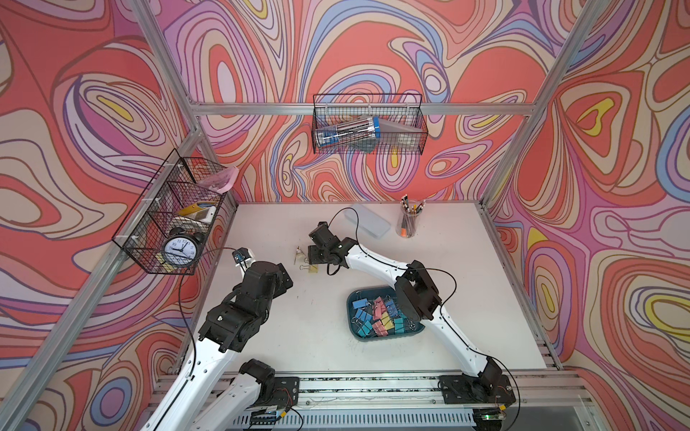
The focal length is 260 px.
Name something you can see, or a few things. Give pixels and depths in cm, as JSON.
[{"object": "teal binder clip lone", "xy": [365, 329], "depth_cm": 84.1}, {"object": "large teal binder clip", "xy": [398, 323], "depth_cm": 85.7}, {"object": "clear tube of pens", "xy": [369, 126], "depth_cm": 79.8}, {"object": "yellow white box in basket", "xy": [204, 211], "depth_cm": 75.9}, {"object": "black alarm clock", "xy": [180, 249], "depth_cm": 68.7}, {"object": "pink item in basket", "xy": [221, 180], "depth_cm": 78.9}]
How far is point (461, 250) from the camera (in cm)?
105.3
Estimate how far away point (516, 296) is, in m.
0.95
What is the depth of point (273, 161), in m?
1.10
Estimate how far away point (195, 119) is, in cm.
91.4
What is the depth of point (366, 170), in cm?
114.1
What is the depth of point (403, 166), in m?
1.13
